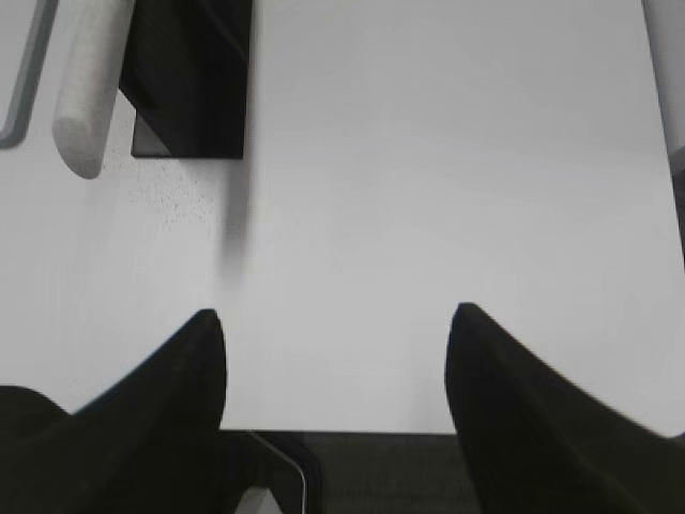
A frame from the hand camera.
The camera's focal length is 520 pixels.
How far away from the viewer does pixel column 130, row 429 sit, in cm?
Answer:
7.3 centimetres
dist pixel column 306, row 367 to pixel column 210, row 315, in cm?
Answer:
23.9 centimetres
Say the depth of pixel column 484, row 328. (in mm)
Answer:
104 millimetres
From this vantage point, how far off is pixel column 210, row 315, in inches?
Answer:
4.4 inches
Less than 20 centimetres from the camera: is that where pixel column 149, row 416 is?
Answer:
yes
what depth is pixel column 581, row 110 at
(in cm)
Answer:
38.0 centimetres
